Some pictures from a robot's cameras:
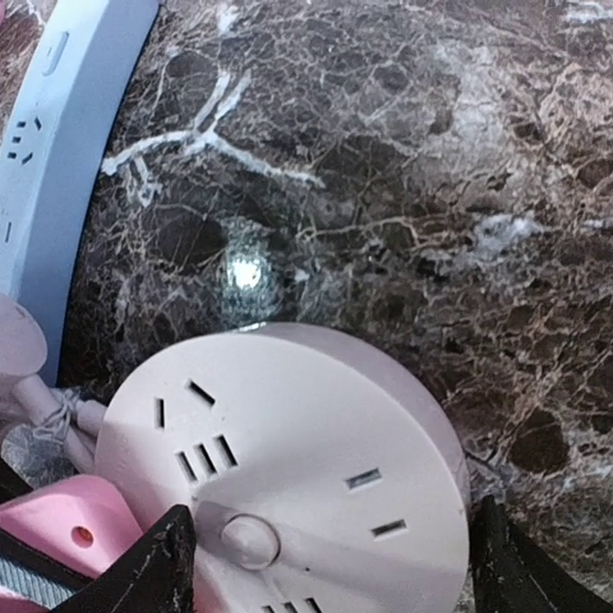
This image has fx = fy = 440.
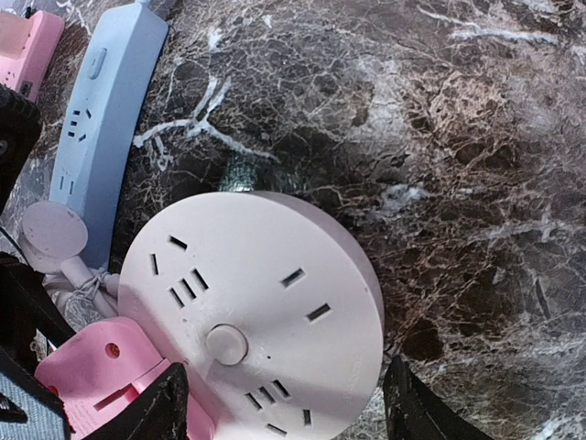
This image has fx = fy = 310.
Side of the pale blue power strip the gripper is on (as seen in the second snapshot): right
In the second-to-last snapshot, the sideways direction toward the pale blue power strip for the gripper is left.
